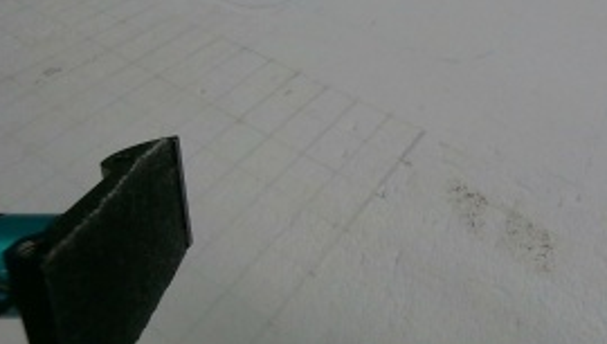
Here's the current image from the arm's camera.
Could you work out the distance between pixel x=165, y=178 and pixel x=230, y=12, in centimetres? Roughly is fine. 24
Can you see whether pixel x=165, y=178 or pixel x=109, y=106 is farther from the camera? pixel x=109, y=106
In this picture, how far from the camera is pixel x=230, y=12, in centimetres? Roughly is fine. 31
How much farther than pixel x=127, y=270 is pixel x=473, y=7 from the camera, in centimetres? Roughly is fine. 24
